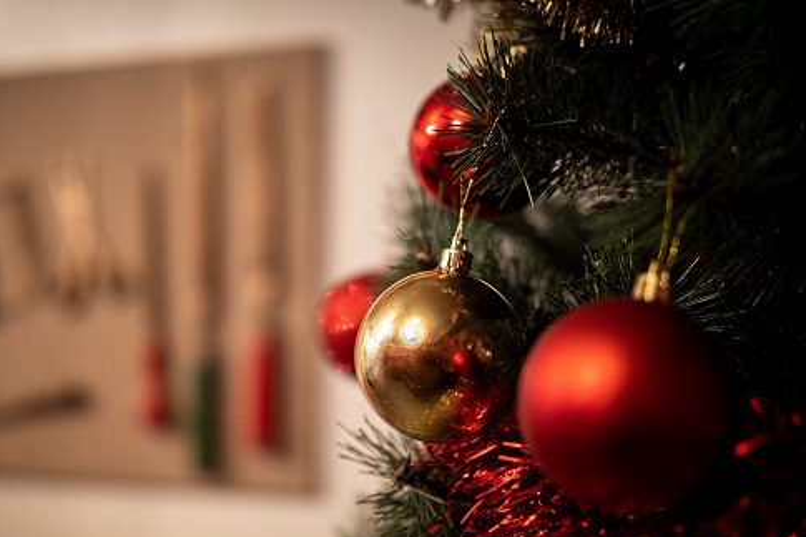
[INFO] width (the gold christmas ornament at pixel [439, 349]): 0.069 m
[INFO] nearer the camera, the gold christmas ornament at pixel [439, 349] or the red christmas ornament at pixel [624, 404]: the red christmas ornament
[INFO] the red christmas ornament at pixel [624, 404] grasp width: 0.052 m
